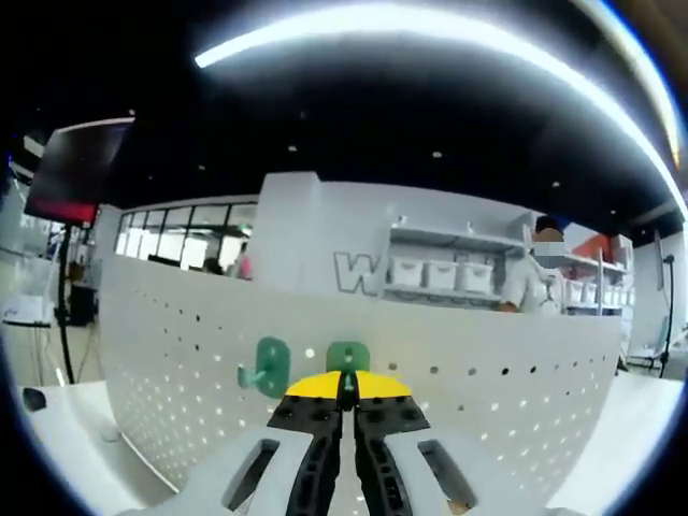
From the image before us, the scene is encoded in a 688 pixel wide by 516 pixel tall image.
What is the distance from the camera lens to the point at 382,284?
2.016m

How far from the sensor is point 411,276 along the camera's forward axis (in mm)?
1971

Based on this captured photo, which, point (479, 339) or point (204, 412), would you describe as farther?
point (204, 412)

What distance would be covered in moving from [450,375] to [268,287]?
0.433 ft

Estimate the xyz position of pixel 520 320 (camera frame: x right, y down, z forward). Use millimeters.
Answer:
(113, 36, 115)

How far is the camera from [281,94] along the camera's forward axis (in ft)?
5.289

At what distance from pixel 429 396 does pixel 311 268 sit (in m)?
2.592

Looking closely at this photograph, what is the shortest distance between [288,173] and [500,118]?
2.636 metres

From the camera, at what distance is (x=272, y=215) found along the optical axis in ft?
8.923

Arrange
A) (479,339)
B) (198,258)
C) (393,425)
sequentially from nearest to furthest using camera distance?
(393,425), (479,339), (198,258)

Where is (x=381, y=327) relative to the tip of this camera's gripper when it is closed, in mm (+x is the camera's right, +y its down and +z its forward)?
(8, -19, 3)

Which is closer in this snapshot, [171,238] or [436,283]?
[436,283]

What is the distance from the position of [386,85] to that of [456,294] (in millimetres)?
1932

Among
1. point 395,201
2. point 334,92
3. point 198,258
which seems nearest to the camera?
point 334,92

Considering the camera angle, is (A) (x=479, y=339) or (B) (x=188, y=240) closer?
(A) (x=479, y=339)

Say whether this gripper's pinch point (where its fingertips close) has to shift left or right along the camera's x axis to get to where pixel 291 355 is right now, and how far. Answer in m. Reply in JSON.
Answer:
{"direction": "left", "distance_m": 0.048}

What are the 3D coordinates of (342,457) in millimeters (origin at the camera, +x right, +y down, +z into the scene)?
(-4, 136, 120)

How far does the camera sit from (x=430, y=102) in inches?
61.33

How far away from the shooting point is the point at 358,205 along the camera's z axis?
2.746m

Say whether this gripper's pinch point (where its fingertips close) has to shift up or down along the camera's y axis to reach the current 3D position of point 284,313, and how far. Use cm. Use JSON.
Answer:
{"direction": "up", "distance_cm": 2.5}

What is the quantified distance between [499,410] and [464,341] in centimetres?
6.4

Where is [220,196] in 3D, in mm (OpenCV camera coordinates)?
(-2296, -1276, 3519)

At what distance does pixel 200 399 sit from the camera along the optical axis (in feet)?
0.482

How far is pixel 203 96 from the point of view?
57.35 inches

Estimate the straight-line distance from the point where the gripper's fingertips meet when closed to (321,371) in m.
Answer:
0.030

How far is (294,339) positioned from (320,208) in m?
2.780

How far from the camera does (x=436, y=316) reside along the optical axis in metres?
0.126
